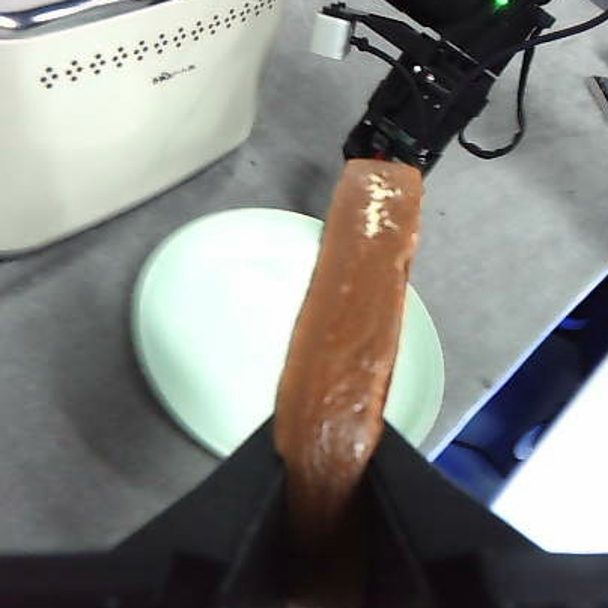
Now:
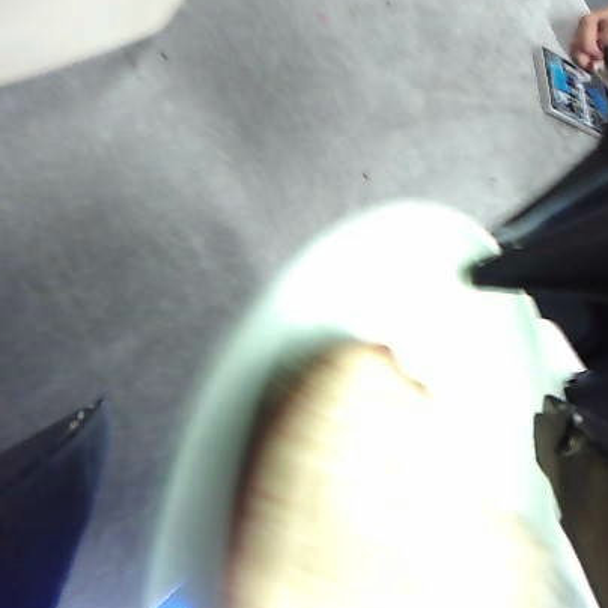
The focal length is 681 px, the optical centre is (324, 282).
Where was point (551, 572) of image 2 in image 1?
on the gripper
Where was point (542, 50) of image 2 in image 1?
[594, 78]
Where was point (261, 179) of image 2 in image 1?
hidden
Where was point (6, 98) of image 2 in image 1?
[143, 214]
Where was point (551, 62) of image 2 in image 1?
out of view
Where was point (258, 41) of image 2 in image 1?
[325, 134]
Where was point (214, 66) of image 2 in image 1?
[292, 160]
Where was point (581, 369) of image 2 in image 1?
out of view
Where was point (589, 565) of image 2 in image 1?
on the gripper
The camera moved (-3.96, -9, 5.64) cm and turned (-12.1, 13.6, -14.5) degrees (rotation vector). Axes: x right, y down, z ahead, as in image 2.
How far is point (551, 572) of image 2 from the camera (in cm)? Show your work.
Match in image 1: it moves with the camera, so can't triangulate
Estimated depth ~ 6.8 cm
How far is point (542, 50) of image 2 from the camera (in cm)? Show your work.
Match in image 1: (594, 78)
Lens distortion: small
Without the rotation = (594, 78) rotated by (12.1, -13.6, 14.5) degrees = (494, -11)
Shift in y = -11 - 50 = -61 px
Pixels from centre = -11 - 282 = -293 px
Depth = (focal length * move down - pixels from centre * move ahead) / shift = (681 * (-9) - (-293) * 5.64) / (-61) = (-6129 - (-1652.52)) / (-61) = -4476.48 / (-61) = 73.4 cm
